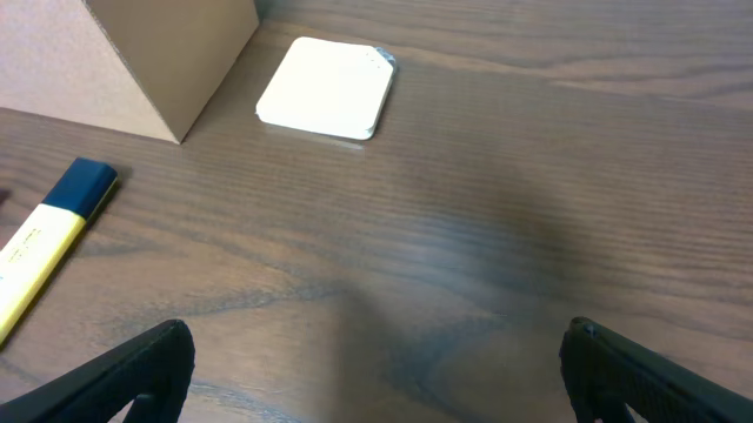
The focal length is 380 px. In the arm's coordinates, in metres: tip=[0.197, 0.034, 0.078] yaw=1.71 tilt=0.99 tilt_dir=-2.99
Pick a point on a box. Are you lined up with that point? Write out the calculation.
Box: at (115, 65)
Where the gripper would land if lowered vertically: (376, 394)
Gap right in the picture: about -0.134 m
Gap up in the picture: about 0.145 m
Picture right, in the arm's axes = (cos(yaw), sin(yaw)) = (cos(1.71), sin(1.71)) = (-0.139, 0.990)
Picture up, in the arm's axes = (-sin(yaw), cos(yaw)) = (-0.990, -0.139)
Move = gap right * picture right + gap up * picture up = -0.134 * (-0.139, 0.990) + 0.145 * (-0.990, -0.139) = (-0.125, -0.153) m
New position = tip + move = (0.197, 0.034) + (-0.125, -0.153) = (0.072, -0.119) m
Distance to move = sqrt((-0.125)^2 + (-0.153)^2) = 0.198 m
Lined up (within 0.02 m)? 0.198 >= 0.02, so no
